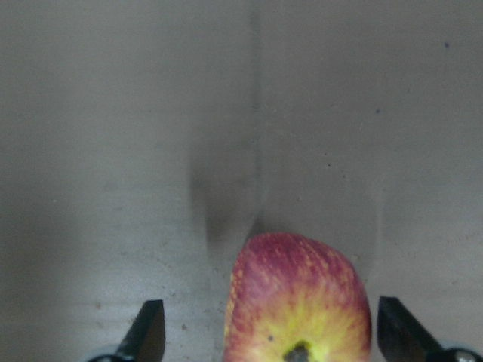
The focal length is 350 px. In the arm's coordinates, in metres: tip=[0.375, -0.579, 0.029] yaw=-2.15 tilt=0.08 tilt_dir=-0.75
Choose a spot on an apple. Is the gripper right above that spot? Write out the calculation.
Apple: pixel (297, 307)
Spot straight below the gripper: (269, 308)
Gap right in the image ≈ 0.008 m
Gap up in the image ≈ 0.014 m
Image right, in the arm's axes = (cos(yaw), sin(yaw)) = (cos(-2.15), sin(-2.15)) = (-0.547, -0.837)
Image up, in the arm's axes = (-sin(yaw), cos(yaw)) = (0.837, -0.547)
Move = gap right × image right + gap up × image up = 0.008 × (-0.547, -0.837) + 0.014 × (0.837, -0.547) = (0.007, -0.014) m
Goal = tip + move = (0.375, -0.579) + (0.007, -0.014) = (0.382, -0.593) m
Length of the move = √(0.007² + (-0.014)²) = 0.016 m
Lined up (within 0.02 m)? 0.016 < 0.02, so yes
